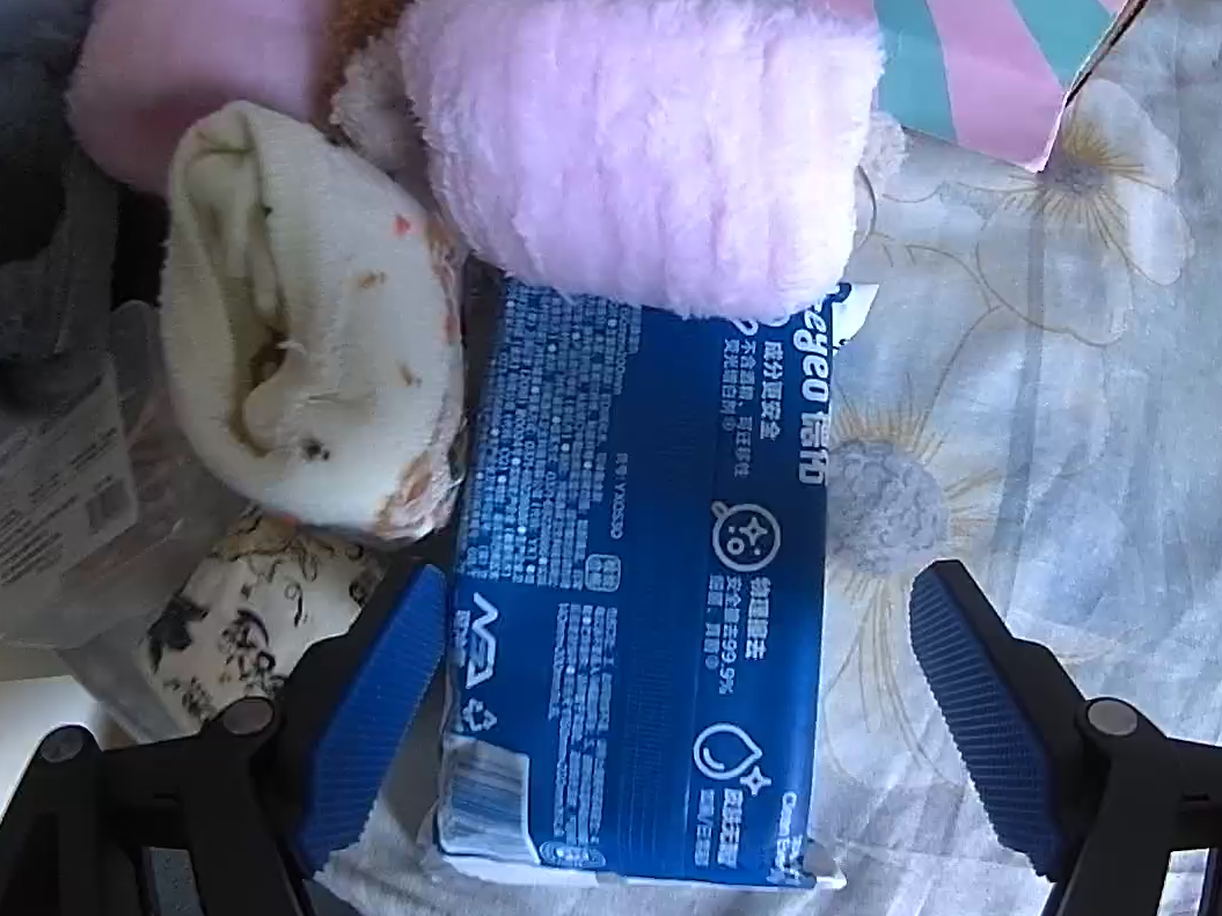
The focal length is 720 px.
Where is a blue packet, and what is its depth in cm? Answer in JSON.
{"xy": [644, 519], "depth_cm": 12.1}
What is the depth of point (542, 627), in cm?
11.4
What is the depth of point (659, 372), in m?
0.13
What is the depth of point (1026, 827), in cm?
6.6
